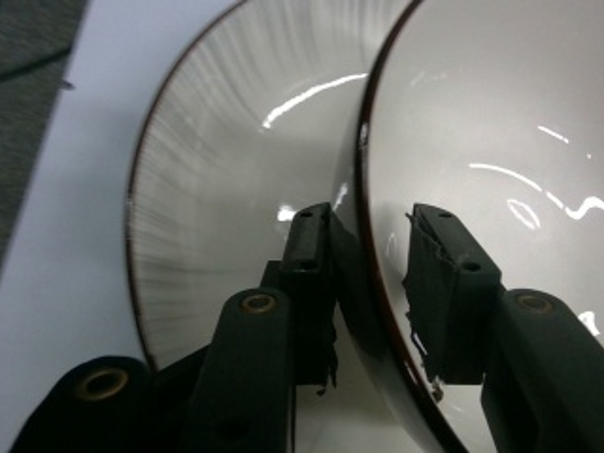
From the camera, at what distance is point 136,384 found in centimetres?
5.8

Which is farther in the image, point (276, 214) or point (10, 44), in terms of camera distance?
point (10, 44)

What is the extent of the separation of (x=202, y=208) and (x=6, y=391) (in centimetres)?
6.2

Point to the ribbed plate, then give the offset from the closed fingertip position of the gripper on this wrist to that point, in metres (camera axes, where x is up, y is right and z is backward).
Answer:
(218,170), offset (0.017, -0.042, -0.005)

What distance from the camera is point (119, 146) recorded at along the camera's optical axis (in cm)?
12.6

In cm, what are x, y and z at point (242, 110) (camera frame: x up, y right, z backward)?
(3.4, -1.7, -12.1)

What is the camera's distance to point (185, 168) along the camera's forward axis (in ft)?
0.344

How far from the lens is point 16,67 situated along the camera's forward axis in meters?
0.773

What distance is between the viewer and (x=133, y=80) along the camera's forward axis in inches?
5.25

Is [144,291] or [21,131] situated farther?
[21,131]

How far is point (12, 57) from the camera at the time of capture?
77.5 centimetres

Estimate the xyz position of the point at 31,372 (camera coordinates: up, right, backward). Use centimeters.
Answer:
(-3.5, -6.4, -10.3)

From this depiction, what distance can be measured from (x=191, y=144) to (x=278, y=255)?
39mm

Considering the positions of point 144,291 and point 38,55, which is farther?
point 38,55

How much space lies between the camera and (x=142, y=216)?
0.294ft

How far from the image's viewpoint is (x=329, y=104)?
0.138m

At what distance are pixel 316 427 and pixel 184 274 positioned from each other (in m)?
0.050

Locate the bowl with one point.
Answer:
(546, 142)

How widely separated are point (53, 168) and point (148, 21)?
6.0 cm
